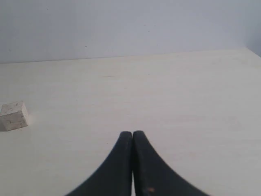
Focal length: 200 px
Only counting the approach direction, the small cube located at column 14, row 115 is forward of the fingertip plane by 25 cm.
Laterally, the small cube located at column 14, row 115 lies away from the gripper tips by 22 cm left.
